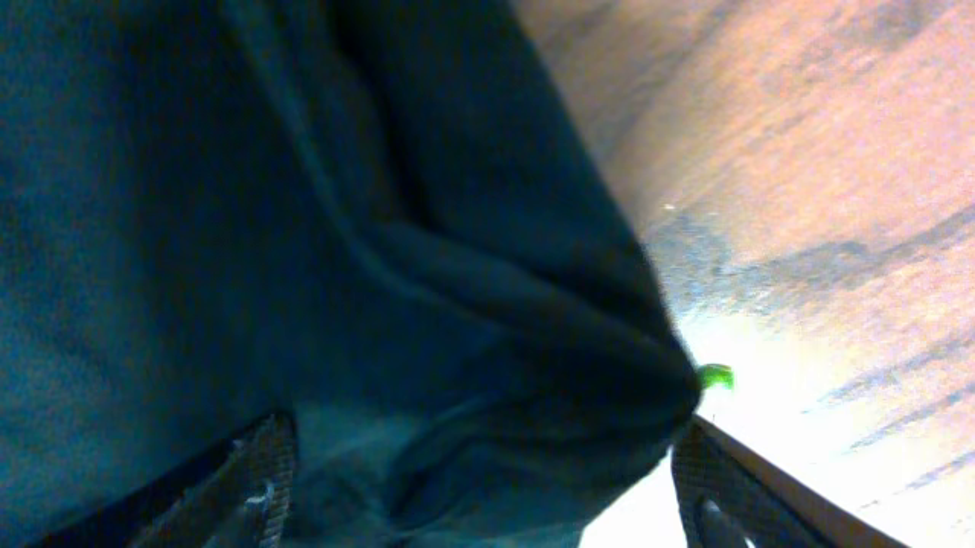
How big is the sideways gap from the hand to the dark fabric at (316, 236), and which way?
[1] right by 3 centimeters
[2] left by 3 centimeters

2

What depth would a depth sensor at the camera report for the dark fabric at (316, 236)?
[1] 15 centimeters
[2] 28 centimeters
[3] 8 centimeters

3

